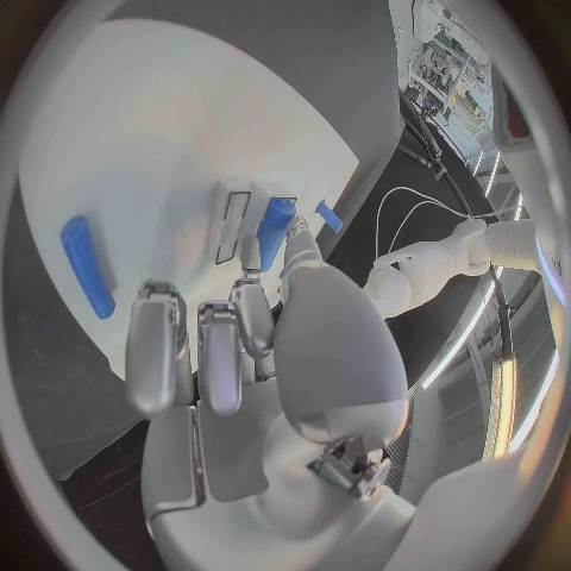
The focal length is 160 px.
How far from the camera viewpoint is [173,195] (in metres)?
0.077

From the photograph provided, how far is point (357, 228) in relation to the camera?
2.122 feet

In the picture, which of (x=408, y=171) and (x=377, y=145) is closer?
(x=377, y=145)

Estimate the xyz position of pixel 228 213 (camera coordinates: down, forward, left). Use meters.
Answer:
(-0.040, 0.107, 0.036)

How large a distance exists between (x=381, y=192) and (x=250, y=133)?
0.685 meters

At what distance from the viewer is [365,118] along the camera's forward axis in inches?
6.83

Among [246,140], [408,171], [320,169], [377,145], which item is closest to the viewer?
[246,140]

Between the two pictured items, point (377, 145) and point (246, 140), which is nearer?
point (246, 140)

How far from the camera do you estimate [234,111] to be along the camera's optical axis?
70mm

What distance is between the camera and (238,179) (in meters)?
0.107

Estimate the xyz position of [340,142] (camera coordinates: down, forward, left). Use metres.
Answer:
(-0.152, 0.173, -0.081)

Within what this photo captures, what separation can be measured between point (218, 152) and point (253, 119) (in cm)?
2.9

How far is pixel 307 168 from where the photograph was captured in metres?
0.160

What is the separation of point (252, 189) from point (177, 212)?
0.180 feet

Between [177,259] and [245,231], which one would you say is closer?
[177,259]

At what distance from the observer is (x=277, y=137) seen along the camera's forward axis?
105 millimetres

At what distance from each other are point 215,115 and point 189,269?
97 mm

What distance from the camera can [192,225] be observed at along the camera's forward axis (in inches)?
3.97

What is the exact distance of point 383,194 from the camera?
1.807 ft

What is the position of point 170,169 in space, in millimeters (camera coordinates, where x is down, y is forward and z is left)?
(-50, 66, 59)

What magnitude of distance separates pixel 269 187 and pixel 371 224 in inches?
25.27

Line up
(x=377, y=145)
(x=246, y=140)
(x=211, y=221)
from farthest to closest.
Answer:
(x=377, y=145), (x=211, y=221), (x=246, y=140)

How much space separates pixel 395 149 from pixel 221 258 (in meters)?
0.763
